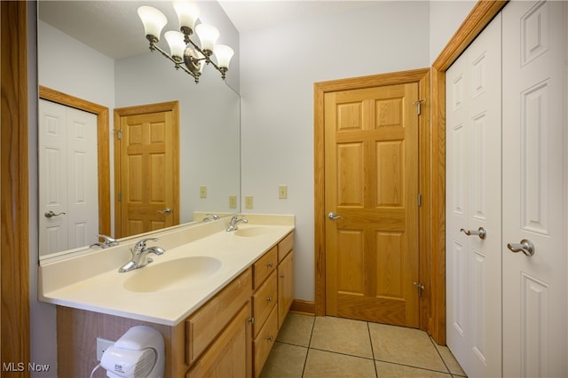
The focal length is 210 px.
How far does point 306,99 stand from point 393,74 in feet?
2.33

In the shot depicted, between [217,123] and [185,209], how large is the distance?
78cm

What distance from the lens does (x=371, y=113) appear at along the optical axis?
5.67 feet

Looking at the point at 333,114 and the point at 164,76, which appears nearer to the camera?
the point at 164,76

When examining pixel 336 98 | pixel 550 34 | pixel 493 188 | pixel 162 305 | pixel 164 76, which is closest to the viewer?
pixel 162 305

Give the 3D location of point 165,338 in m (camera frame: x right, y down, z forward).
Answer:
(-0.34, 0.43, 0.61)

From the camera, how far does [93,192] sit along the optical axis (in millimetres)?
921

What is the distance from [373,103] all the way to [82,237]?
78.6 inches

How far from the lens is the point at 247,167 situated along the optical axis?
2.04 meters

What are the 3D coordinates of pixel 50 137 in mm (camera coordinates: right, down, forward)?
(-850, -189, 767)

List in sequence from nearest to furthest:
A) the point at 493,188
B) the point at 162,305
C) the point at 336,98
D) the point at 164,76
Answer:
the point at 162,305
the point at 493,188
the point at 164,76
the point at 336,98

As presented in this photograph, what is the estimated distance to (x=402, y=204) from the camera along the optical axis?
66.6 inches

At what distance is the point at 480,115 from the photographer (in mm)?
1133

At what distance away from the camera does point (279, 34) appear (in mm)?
1955

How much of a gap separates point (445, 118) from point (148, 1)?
1.96 meters

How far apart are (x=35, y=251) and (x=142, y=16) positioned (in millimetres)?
1154

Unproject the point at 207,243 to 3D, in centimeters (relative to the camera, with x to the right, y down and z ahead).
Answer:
(-50, 35, 136)

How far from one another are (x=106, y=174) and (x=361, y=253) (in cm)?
179

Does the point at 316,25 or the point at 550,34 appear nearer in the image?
the point at 550,34

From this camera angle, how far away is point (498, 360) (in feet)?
3.32

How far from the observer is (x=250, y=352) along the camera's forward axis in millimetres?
1057

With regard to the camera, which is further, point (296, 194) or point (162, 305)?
point (296, 194)

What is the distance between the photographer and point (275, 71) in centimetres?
196
